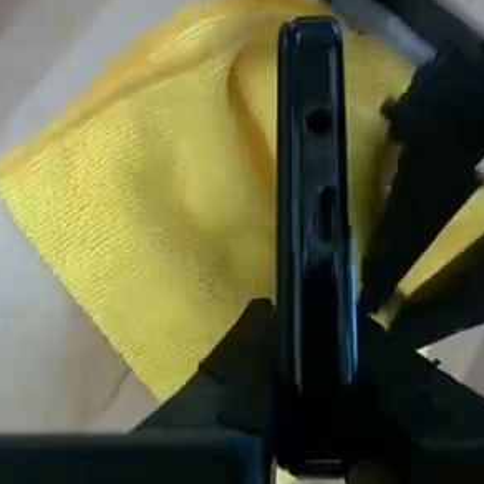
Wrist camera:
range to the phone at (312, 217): 3 in
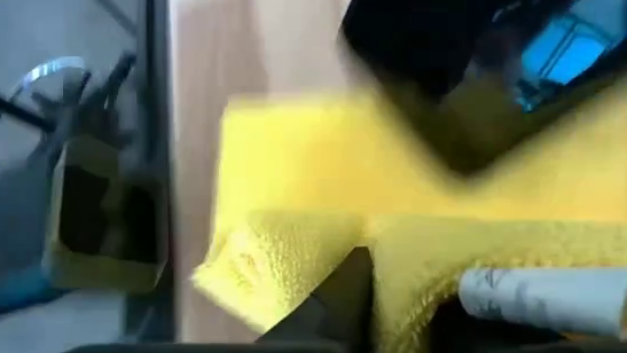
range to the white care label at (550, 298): 2 in
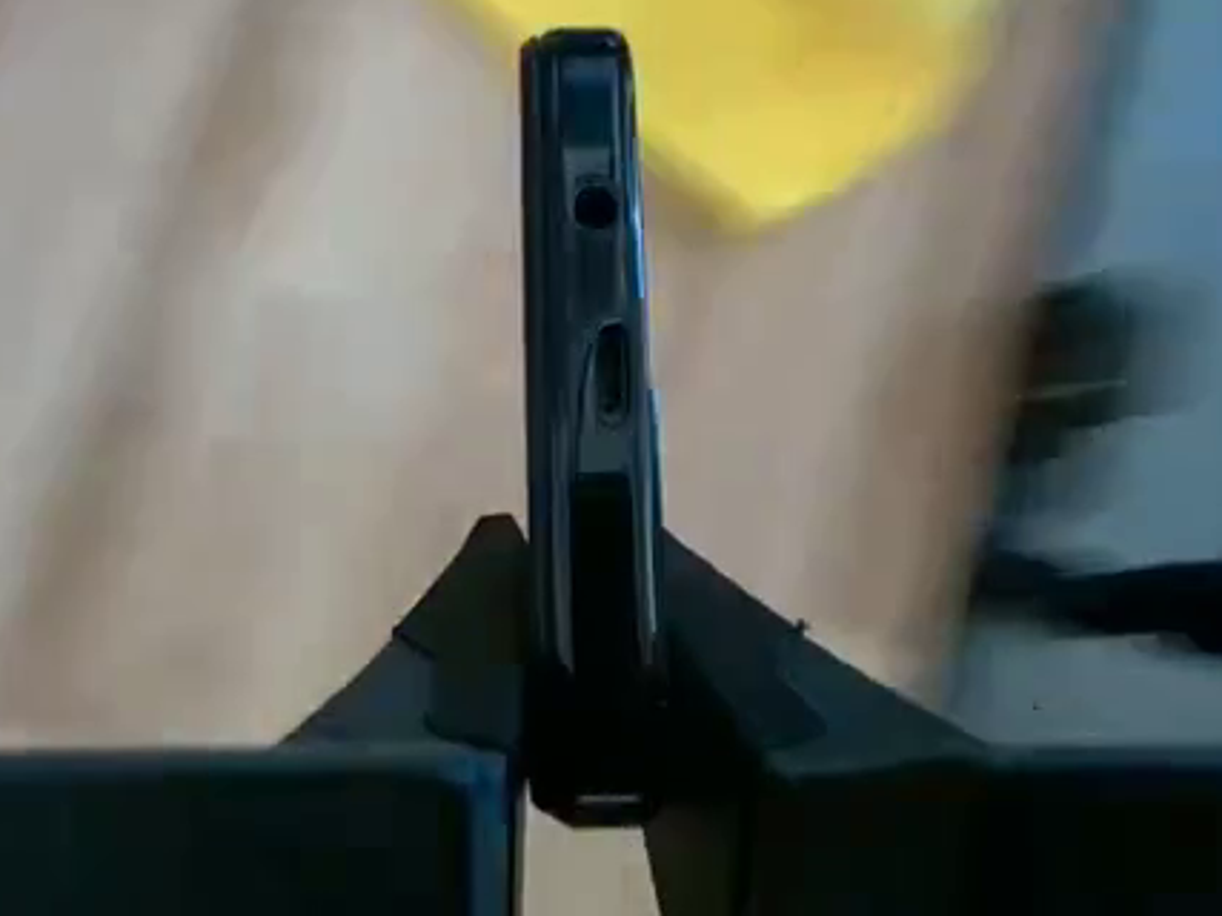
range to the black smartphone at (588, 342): 3 in
